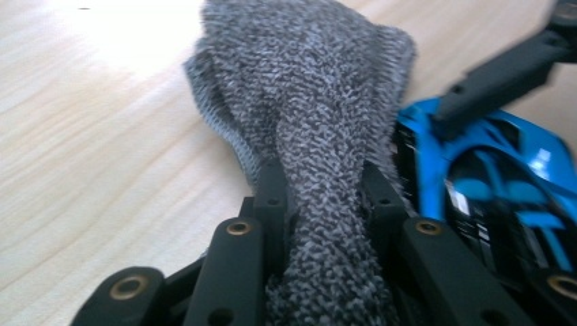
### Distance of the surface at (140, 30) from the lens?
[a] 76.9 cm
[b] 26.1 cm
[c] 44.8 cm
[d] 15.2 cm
d

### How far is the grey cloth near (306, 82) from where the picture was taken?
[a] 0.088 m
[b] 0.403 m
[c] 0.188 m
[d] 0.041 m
a

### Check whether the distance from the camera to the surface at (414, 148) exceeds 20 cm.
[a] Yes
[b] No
b

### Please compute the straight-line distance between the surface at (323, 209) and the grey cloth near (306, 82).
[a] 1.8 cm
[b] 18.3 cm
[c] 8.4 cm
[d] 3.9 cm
d

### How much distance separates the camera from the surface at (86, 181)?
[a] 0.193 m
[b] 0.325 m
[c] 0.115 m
c

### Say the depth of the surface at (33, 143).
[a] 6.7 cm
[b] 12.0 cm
b

